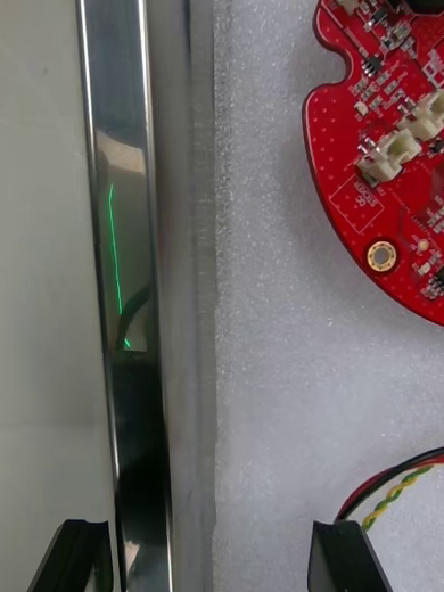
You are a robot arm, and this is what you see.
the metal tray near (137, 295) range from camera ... 0.080 m
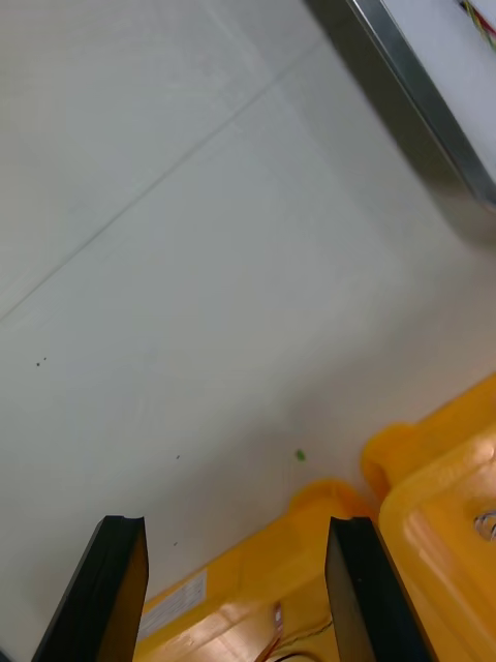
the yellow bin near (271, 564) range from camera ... 0.224 m
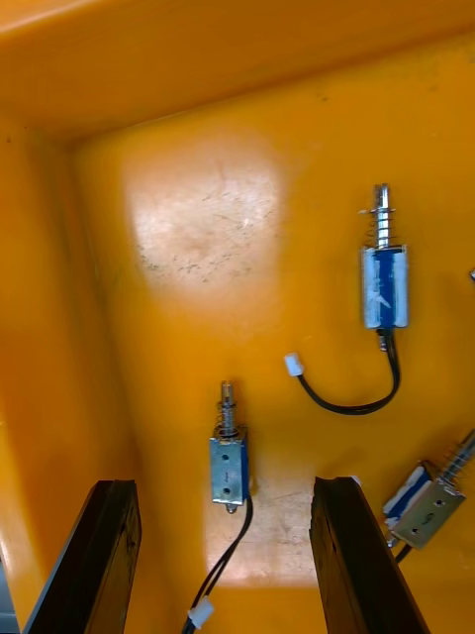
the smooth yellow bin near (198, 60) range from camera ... 0.126 m
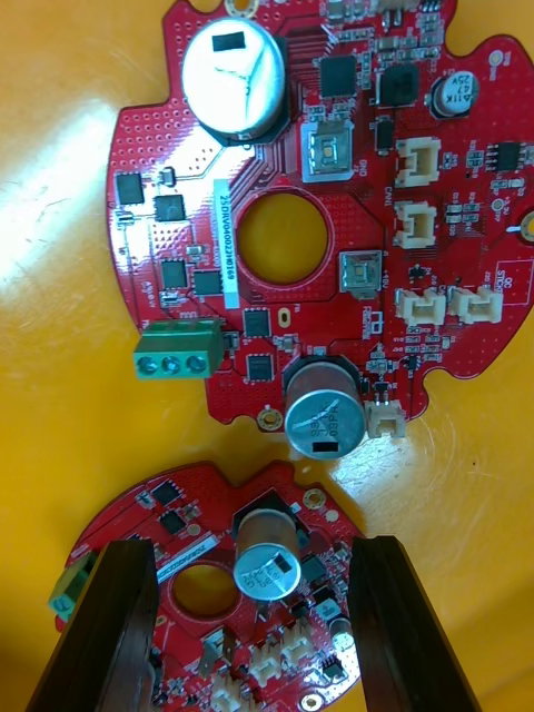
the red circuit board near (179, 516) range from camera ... 0.118 m
